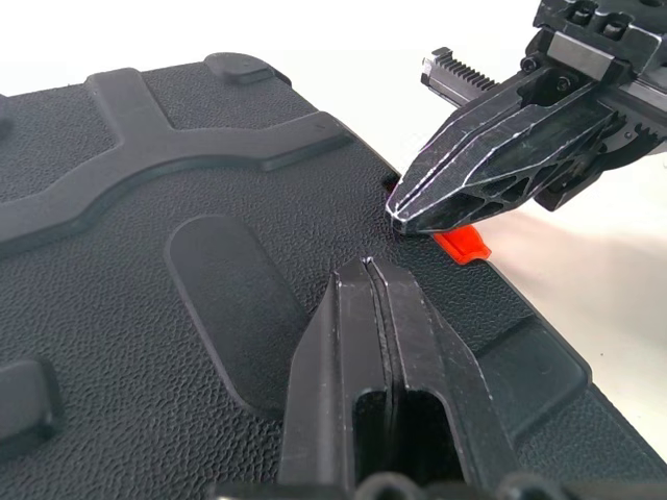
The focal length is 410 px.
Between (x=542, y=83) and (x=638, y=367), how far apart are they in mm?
118

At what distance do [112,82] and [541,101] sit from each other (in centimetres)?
14.5

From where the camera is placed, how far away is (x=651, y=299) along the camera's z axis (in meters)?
0.185

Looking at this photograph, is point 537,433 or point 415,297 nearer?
point 415,297

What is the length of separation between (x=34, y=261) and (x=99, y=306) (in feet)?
0.072

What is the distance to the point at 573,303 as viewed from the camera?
177 millimetres

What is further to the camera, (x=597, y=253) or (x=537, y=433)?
(x=597, y=253)

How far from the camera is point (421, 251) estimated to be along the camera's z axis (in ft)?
0.390

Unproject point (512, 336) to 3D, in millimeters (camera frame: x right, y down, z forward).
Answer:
(47, 23, 107)

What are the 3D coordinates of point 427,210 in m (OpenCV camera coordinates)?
(0.025, -0.011, 0.109)

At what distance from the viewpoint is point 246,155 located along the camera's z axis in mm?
128

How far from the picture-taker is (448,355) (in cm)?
6.4

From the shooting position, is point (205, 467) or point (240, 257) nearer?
point (205, 467)

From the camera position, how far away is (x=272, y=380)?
0.290 ft

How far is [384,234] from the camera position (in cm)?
12.1

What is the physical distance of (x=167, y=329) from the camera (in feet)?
0.309

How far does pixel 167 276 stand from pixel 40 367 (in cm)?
3.2

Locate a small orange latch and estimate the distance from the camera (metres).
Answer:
[463,242], 0.120 metres
